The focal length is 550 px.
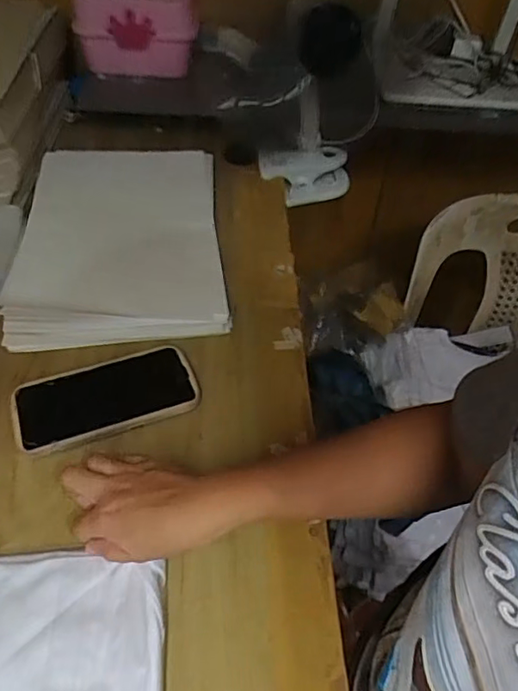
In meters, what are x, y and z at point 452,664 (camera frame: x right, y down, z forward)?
(0.083, 0.137, 0.241)

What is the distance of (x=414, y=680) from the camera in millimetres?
258

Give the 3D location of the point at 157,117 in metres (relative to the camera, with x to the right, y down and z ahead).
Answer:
(-0.155, -0.346, 0.835)

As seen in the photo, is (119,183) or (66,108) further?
(66,108)

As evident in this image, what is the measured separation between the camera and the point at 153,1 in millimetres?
777

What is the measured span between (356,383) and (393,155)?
46.1 centimetres

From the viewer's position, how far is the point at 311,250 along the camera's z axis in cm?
116.0

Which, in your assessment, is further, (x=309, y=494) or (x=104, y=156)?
(x=104, y=156)

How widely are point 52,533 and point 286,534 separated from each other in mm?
178

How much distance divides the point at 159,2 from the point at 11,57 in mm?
263

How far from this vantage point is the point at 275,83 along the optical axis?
0.881 meters

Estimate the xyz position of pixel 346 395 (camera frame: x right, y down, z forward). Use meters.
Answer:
(0.134, 0.075, 0.849)

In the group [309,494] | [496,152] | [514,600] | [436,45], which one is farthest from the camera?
[496,152]

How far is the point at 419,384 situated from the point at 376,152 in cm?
43.5

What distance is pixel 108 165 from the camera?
73.8cm

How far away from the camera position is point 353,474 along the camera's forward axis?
383mm

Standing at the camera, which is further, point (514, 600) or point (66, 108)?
point (66, 108)

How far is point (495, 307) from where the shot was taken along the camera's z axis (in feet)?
3.349

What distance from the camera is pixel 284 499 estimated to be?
0.376 metres

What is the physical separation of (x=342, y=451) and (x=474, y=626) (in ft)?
0.555

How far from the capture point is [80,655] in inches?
14.04

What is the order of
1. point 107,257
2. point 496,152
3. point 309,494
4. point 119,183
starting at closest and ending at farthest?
point 309,494 < point 107,257 < point 119,183 < point 496,152

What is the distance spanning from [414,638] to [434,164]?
39.77 inches
